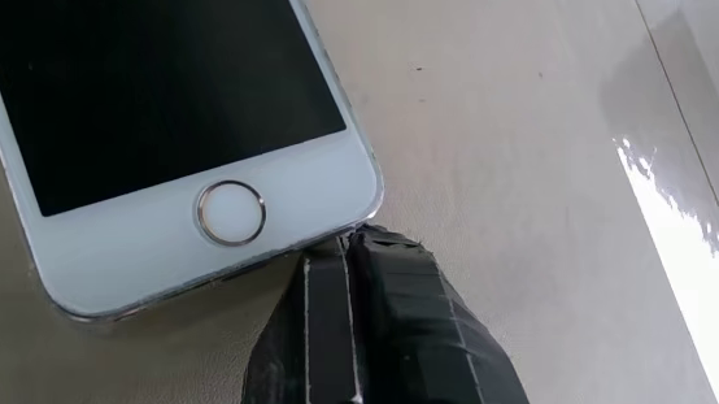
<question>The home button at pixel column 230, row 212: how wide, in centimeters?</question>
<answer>Approx. 1.2 cm.</answer>
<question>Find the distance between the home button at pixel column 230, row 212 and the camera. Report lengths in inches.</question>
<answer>Approx. 3.4 in.</answer>
